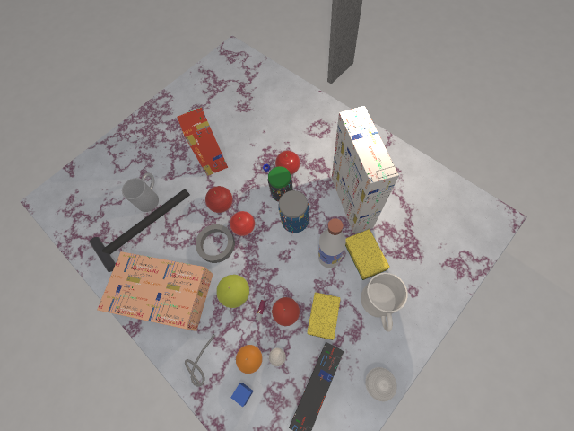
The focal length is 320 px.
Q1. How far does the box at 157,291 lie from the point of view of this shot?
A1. About 77.6 centimeters.

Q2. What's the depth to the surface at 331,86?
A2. About 200.9 centimeters.

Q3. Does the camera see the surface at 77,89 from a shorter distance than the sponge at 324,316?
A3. No.

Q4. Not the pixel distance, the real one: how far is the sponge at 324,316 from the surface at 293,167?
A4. About 41.3 centimeters.

